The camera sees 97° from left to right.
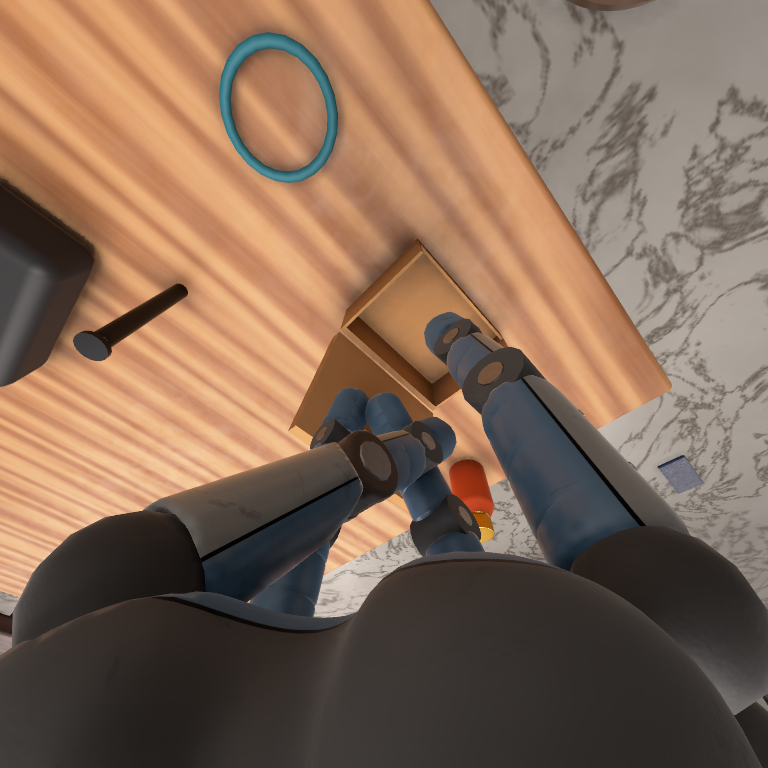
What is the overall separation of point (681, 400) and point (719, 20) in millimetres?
1179

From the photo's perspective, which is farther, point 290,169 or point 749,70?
point 749,70

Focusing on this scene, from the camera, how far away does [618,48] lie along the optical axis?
81.8cm

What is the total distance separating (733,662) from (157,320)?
539 millimetres

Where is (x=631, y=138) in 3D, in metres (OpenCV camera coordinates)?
(0.668, -0.663, 0.914)

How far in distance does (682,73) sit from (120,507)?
64.17 inches

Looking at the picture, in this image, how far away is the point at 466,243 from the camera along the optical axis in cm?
38.1

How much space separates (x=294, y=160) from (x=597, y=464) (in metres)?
0.390

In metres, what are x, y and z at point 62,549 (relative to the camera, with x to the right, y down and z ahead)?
(-0.045, 0.023, 0.047)

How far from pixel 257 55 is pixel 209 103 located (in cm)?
6.2

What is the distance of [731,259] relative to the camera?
1.079m

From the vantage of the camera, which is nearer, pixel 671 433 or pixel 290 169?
pixel 290 169

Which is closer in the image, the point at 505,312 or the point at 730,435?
the point at 505,312

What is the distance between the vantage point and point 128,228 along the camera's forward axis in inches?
15.02

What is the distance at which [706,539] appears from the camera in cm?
192.0

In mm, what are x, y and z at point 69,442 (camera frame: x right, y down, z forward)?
(-534, 99, 575)

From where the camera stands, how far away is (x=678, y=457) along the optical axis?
156.0cm

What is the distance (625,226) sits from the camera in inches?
40.73

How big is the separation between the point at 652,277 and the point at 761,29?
1.898 ft

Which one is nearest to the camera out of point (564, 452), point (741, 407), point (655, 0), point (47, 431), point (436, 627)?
point (436, 627)

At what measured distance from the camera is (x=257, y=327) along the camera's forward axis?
1.462ft

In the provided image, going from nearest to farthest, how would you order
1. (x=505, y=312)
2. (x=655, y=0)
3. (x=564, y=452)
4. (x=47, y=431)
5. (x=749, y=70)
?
(x=564, y=452) < (x=505, y=312) < (x=47, y=431) < (x=655, y=0) < (x=749, y=70)

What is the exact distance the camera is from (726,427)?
57.58 inches
